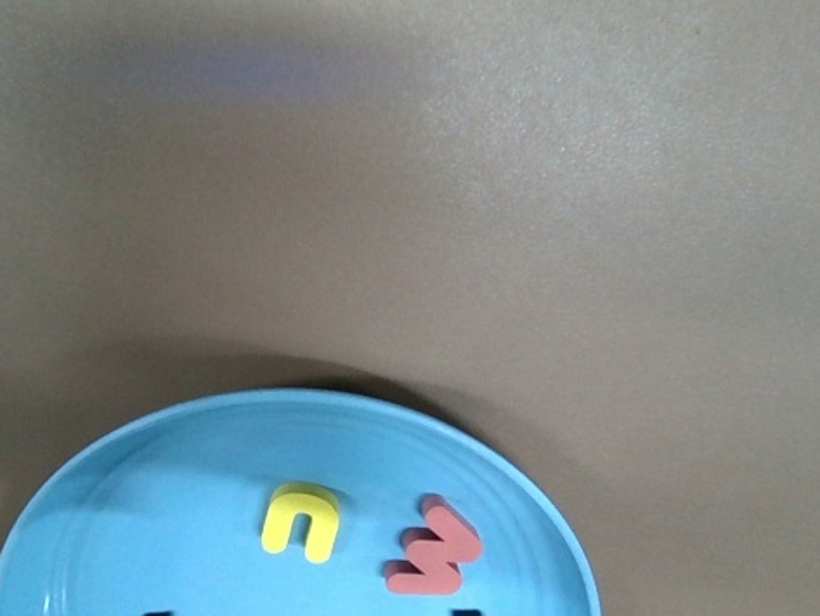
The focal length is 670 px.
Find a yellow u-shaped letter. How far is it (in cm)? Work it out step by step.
Position in the image: (297, 498)
Opposite edges: (268, 513), (337, 529)
Apparent size = √((337 − 268)² + (529 − 513)²) = 71 px
Physical size ≈ 2.2 cm
Distance from the camera = focal length × physical size ÷ apparent size = 670 × 2.2 ÷ 71 = 20.8 cm
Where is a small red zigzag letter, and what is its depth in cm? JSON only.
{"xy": [448, 543], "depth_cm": 21.7}
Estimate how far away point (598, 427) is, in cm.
21.2
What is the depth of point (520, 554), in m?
0.222
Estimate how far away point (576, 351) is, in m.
0.202
